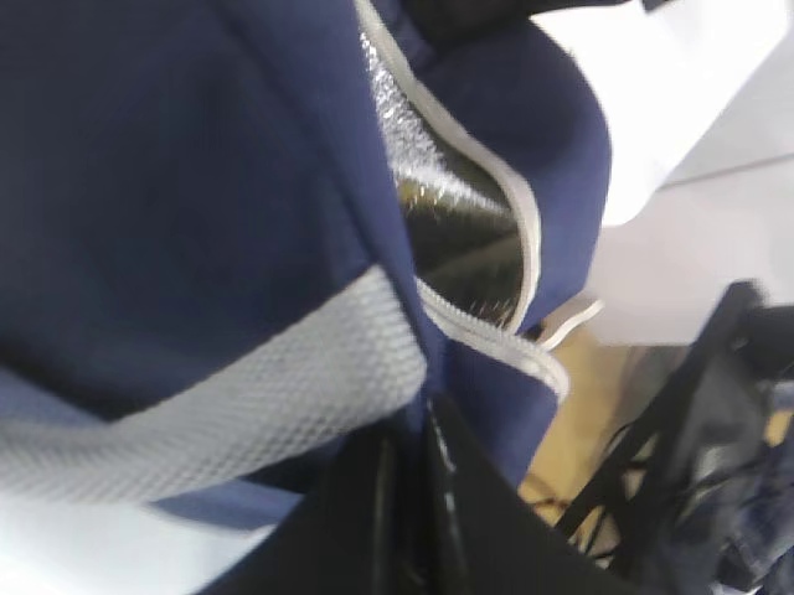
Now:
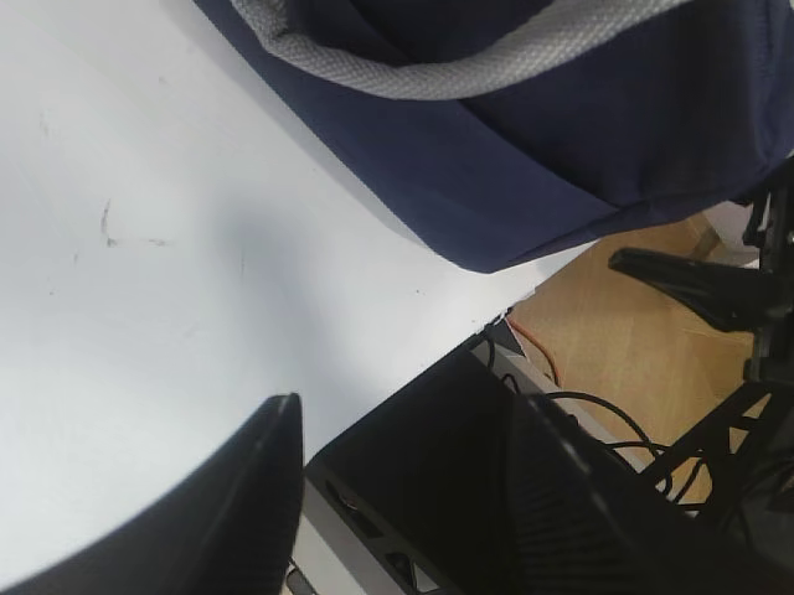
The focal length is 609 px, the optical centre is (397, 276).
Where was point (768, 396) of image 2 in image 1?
[656, 434]
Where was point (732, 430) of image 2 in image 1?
[629, 472]
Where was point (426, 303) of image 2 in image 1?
hidden
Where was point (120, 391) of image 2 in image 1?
[40, 565]
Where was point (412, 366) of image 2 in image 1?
hidden
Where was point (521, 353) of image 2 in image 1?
hidden
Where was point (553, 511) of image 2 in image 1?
on the gripper
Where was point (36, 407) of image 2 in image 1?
out of view
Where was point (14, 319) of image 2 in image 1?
out of view
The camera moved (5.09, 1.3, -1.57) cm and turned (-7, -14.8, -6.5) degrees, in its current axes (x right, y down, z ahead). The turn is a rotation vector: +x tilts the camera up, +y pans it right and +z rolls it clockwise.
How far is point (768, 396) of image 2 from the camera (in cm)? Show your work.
Match in image 1: (656, 434)
Lens distortion: small
With the camera's turn undone = (656, 434) rotated by (7, 14.8, 6.5) degrees = (839, 416)
Disparity in x = 839 − 768 = 71 px
Pixels from centre = 839 − 397 = 442 px
Depth = (focal length × move right − pixels from centre × move ahead) / disparity = (609 × 5.09 − 442 × (-1.57)) / 71 = (3099.81 − (-693.94)) / 71 = 3793.75 / 71 = 53.4 cm
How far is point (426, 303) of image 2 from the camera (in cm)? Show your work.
Match in image 1: hidden, so can't triangulate
Depth ≈ 35.0 cm
